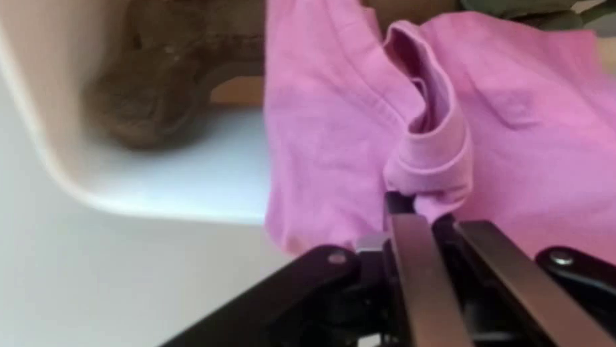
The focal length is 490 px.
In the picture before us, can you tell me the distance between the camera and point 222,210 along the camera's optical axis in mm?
209

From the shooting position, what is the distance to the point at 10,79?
0.171 metres

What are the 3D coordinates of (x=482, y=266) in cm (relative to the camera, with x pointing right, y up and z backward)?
(4.2, -2.2, -11.7)

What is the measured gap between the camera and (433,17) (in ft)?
0.696

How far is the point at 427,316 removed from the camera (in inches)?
3.54

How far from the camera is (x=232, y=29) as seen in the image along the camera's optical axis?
0.211m

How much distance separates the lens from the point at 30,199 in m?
0.405

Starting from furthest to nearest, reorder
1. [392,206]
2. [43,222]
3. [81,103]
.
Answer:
[43,222], [81,103], [392,206]

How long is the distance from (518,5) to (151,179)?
19.1 cm

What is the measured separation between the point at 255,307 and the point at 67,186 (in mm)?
136

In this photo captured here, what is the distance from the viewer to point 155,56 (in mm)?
209

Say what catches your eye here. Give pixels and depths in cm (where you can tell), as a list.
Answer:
- pink-purple cloth (337,121)
- brown plush toy (230,27): 21.1 cm

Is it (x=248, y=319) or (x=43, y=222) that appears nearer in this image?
(x=248, y=319)

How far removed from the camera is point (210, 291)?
44.5 cm

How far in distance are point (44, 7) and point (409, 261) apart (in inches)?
6.11

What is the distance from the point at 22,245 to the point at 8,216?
0.026 m

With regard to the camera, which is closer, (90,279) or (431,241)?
(431,241)

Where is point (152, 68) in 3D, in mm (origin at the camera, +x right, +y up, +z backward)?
(-65, 44, -208)
